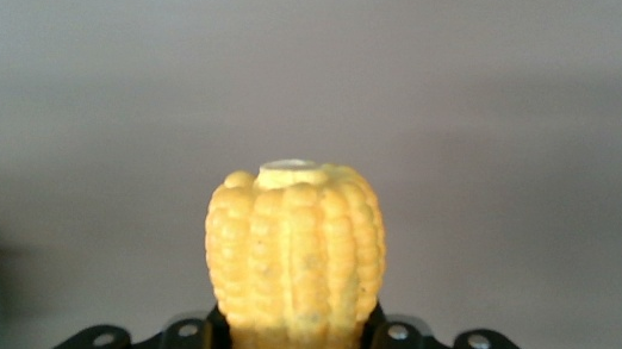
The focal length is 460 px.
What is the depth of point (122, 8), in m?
0.351
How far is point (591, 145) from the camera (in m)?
0.322
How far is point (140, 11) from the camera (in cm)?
34.9
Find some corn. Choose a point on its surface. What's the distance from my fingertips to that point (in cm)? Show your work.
Where the fingertips would meet: at (307, 294), depth ≈ 16.4 cm
Corn: at (293, 232), depth ≈ 12.1 cm
Ahead = object depth - fingertip depth = 12.1 - 16.4 = -4.3 cm
Right of the fingertips ≈ -0.1 cm
Down from the fingertips ≈ -3.2 cm
Distance = sqrt(ahead^2 + right^2 + down^2) = sqrt((-4.3)^2 + (-0.1)^2 + (-3.2)^2) = 5.4 cm
